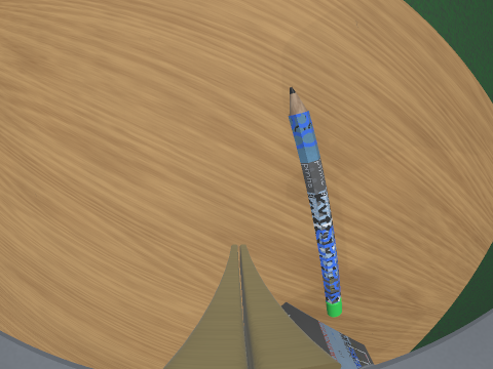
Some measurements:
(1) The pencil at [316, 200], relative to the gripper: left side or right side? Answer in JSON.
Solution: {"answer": "right"}
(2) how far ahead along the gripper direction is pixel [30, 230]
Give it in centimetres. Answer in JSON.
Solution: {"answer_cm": 3.4}
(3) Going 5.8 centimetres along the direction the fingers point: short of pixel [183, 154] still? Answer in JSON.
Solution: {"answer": false}
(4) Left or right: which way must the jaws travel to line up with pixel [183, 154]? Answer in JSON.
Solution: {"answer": "left"}
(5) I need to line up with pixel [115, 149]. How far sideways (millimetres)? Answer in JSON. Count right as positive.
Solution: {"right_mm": -66}
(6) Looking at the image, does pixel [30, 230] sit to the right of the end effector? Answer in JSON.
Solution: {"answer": false}
